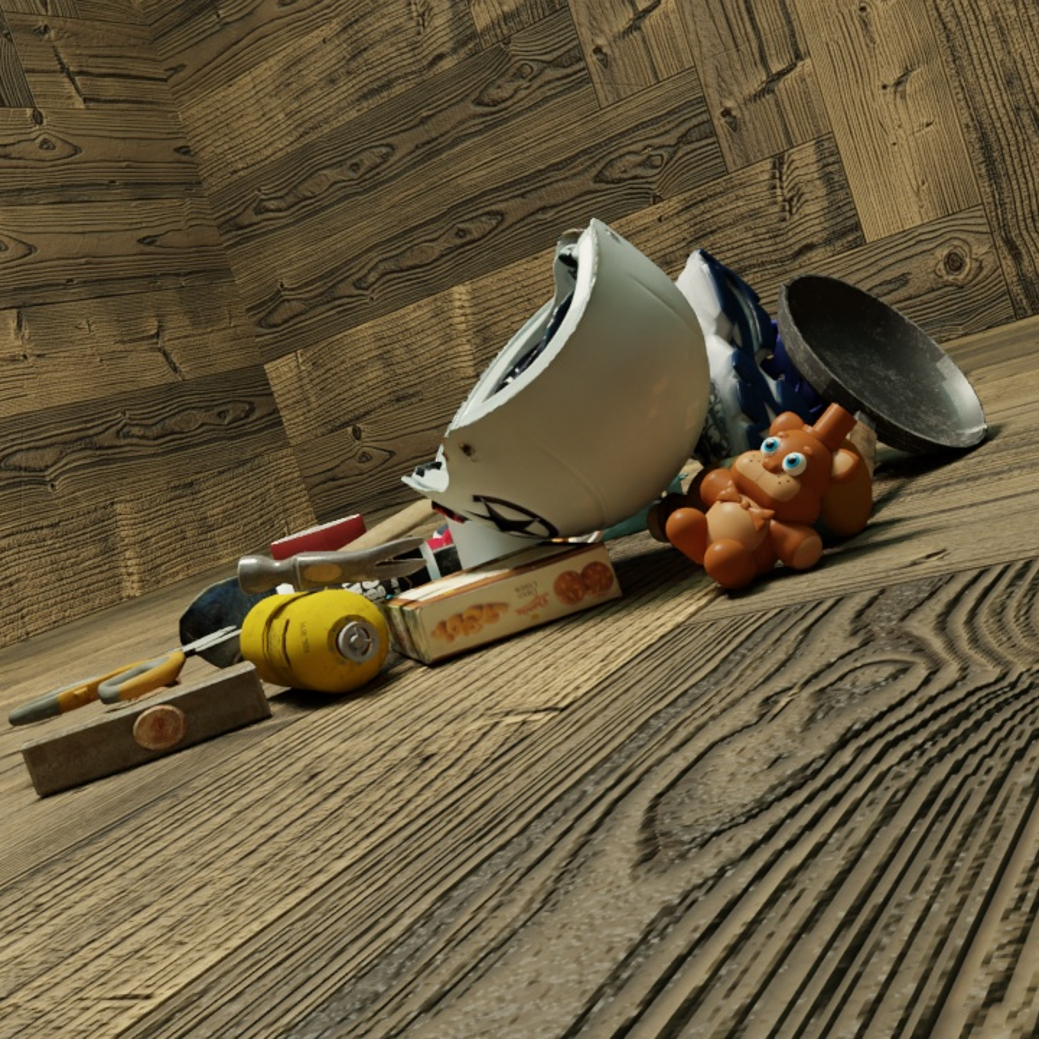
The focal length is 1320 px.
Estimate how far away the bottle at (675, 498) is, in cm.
89.7
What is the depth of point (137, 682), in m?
0.985
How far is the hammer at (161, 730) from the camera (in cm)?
100.5
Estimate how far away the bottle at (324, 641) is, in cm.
91.1
